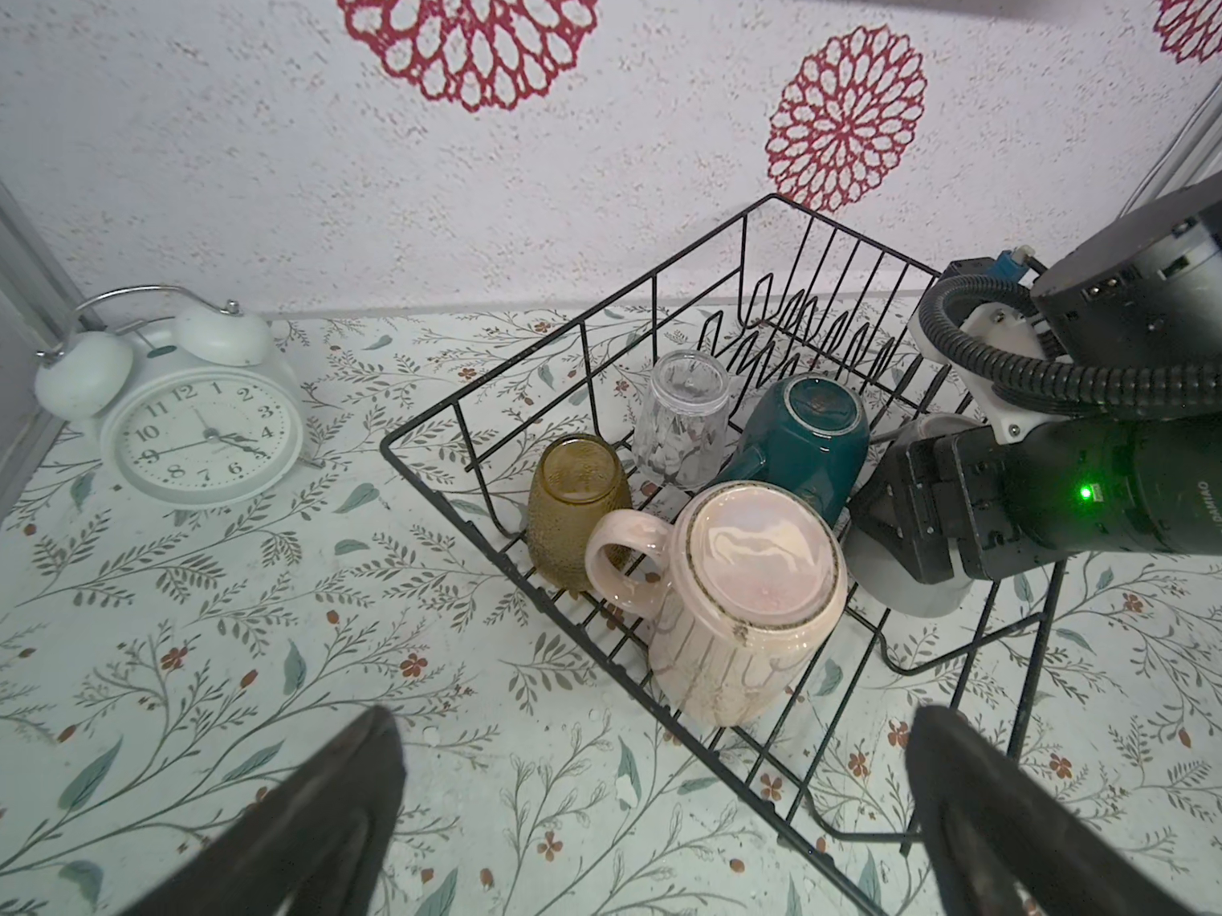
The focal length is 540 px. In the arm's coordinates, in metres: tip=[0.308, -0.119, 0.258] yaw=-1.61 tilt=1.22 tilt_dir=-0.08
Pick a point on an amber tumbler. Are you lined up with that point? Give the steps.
Amber tumbler: at (578, 511)
Going straight down, the gripper lands at: (616, 882)
Offset right in the picture ≈ -0.035 m
Offset up in the picture ≈ 0.141 m
Picture right, in the arm's axes = (cos(yaw), sin(yaw)) = (cos(-1.61), sin(-1.61)) = (-0.039, -0.999)
Picture up, in the arm's axes = (-sin(yaw), cos(yaw)) = (0.999, -0.039)
Move = offset right × picture right + offset up × picture up = -0.035 × (-0.039, -0.999) + 0.141 × (0.999, -0.039) = (0.142, 0.029) m
Goal = tip + move = (0.308, -0.119) + (0.142, 0.029) = (0.450, -0.090) m
Distance to move = √(0.142² + 0.029²) = 0.145 m
Lined up (within 0.02 m)? 0.145 ≥ 0.02, so no
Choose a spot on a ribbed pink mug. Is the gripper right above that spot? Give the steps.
Ribbed pink mug: at (747, 611)
Going straight down, the gripper lands at: (616, 882)
Offset right in the picture ≈ 0.045 m
Offset up in the picture ≈ 0.074 m
Picture right, in the arm's axes = (cos(yaw), sin(yaw)) = (cos(-1.61), sin(-1.61)) = (-0.039, -0.999)
Picture up, in the arm's axes = (-sin(yaw), cos(yaw)) = (0.999, -0.039)
Move = offset right × picture right + offset up × picture up = 0.045 × (-0.039, -0.999) + 0.074 × (0.999, -0.039) = (0.072, -0.048) m
Goal = tip + move = (0.308, -0.119) + (0.072, -0.048) = (0.380, -0.167) m
Distance to move = √(0.072² + (-0.048)²) = 0.087 m
Lined up (within 0.02 m)? 0.087 ≥ 0.02, so no
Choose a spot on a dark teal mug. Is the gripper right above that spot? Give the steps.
Dark teal mug: at (810, 444)
Going straight down, the gripper lands at: (616, 882)
Offset right in the picture ≈ 0.092 m
Offset up in the picture ≈ 0.173 m
Picture right, in the arm's axes = (cos(yaw), sin(yaw)) = (cos(-1.61), sin(-1.61)) = (-0.039, -0.999)
Picture up, in the arm's axes = (-sin(yaw), cos(yaw)) = (0.999, -0.039)
Move = offset right × picture right + offset up × picture up = 0.092 × (-0.039, -0.999) + 0.173 × (0.999, -0.039) = (0.169, -0.099) m
Goal = tip + move = (0.308, -0.119) + (0.169, -0.099) = (0.477, -0.218) m
Distance to move = √(0.169² + (-0.099)²) = 0.196 m
Lined up (within 0.02 m)? 0.196 ≥ 0.02, so no
